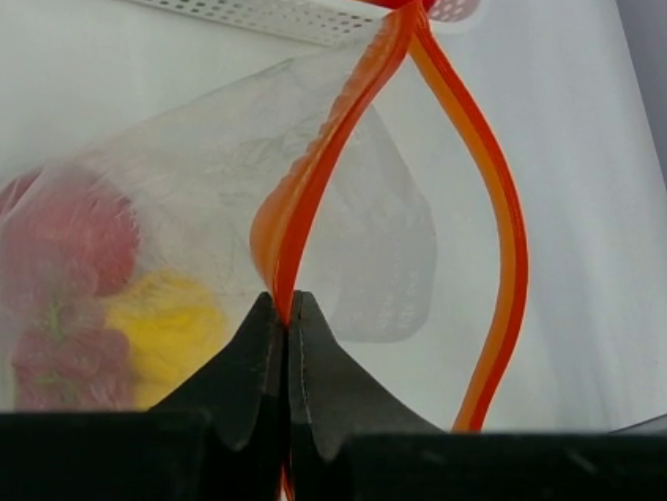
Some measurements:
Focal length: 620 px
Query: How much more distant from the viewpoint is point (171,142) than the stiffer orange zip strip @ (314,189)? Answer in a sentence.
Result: The depth of point (171,142) exceeds that of the stiffer orange zip strip @ (314,189) by 25.2 cm.
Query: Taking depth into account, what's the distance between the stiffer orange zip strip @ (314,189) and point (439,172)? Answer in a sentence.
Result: The real-world distance between the stiffer orange zip strip @ (314,189) and point (439,172) is approximately 42.4 cm.
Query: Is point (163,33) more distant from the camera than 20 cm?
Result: yep
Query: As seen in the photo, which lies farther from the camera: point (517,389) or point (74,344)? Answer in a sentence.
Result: Looking at point (517,389) and point (74,344), the one further back is point (517,389).
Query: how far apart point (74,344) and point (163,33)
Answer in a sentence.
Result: The 3D distance between point (74,344) and point (163,33) comes to 22.6 cm.
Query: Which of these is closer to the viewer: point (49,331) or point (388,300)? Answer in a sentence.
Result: Of point (388,300) and point (49,331), the one nearer the lens is point (49,331).
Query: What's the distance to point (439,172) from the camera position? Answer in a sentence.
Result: From where the picture was taken, point (439,172) is about 54.0 cm away.
